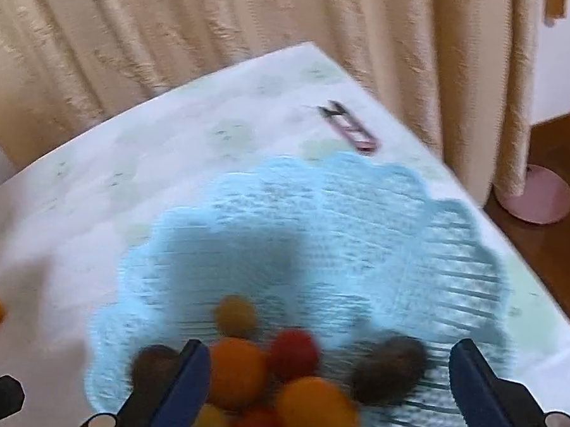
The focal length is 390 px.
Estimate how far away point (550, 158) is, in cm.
124.2
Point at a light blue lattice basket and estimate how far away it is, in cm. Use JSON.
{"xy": [339, 249], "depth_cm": 24.2}
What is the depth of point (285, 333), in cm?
19.6
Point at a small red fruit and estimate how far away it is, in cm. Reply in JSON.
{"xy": [293, 354], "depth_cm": 18.8}
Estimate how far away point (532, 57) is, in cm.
73.7
